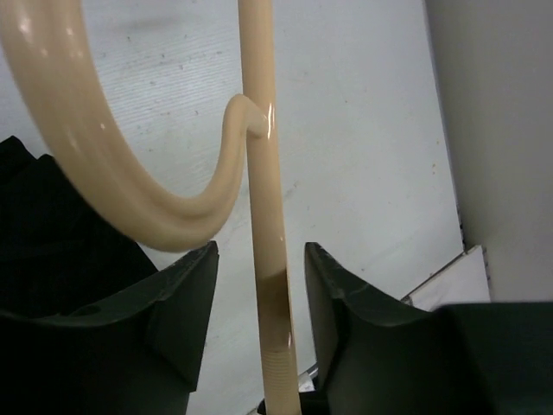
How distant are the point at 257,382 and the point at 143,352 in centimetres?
38.2

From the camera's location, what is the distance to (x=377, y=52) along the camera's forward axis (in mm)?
440

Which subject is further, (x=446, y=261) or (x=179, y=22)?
(x=446, y=261)

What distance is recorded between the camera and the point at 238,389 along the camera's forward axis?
1.292 ft

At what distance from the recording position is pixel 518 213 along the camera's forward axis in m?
0.535

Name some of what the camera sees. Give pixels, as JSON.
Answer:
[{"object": "curved shoulder", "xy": [78, 146]}]

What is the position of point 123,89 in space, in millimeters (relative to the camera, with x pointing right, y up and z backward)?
(-139, 111, -302)

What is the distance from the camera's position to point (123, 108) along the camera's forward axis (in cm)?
30.4

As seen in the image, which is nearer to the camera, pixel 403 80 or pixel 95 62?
pixel 95 62

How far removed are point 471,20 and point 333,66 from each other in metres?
0.239

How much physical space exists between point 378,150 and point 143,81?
11.87 inches

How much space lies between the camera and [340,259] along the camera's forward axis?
0.447m

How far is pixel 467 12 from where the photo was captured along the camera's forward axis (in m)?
0.476

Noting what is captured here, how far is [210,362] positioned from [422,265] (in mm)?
353

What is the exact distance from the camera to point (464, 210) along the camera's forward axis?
23.43 inches

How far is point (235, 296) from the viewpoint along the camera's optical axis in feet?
1.242

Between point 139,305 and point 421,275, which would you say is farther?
point 421,275

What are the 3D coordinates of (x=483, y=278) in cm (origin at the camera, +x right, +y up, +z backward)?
(37.6, -12.2, -61.6)
